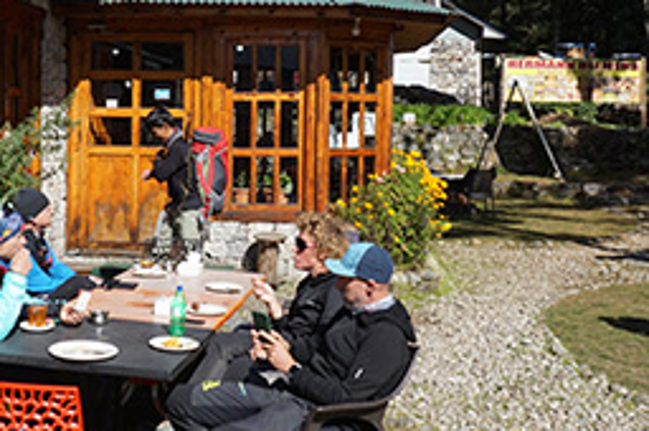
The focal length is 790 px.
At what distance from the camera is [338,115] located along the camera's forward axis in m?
10.4

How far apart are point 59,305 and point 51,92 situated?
5.33 meters

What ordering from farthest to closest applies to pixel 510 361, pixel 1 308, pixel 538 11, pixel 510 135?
pixel 538 11
pixel 510 135
pixel 510 361
pixel 1 308

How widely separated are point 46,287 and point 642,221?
44.0 feet

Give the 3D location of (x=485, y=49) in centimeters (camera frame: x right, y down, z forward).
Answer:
(746, -793, 3805)

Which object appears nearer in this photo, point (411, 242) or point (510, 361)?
point (510, 361)

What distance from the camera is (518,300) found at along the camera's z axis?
944cm

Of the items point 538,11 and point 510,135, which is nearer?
point 510,135

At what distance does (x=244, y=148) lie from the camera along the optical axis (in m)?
10.1

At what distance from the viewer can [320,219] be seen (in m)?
4.46

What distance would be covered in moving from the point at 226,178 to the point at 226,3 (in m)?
2.29

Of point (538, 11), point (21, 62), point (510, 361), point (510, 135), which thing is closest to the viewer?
point (510, 361)

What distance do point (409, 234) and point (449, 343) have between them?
219 centimetres

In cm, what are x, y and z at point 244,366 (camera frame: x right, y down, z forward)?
(-46, 84, 450)

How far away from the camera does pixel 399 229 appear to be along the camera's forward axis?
9.47 m

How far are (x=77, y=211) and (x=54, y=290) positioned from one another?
4.94 metres

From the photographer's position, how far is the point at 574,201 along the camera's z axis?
19.3 m

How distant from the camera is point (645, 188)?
20.1 meters

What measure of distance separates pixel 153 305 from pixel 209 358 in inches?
23.5

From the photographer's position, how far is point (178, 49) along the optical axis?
9.79 m

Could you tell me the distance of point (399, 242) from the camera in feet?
30.8

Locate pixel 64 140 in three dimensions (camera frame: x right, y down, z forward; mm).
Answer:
(-3274, -939, 9549)

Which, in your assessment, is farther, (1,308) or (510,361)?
(510,361)
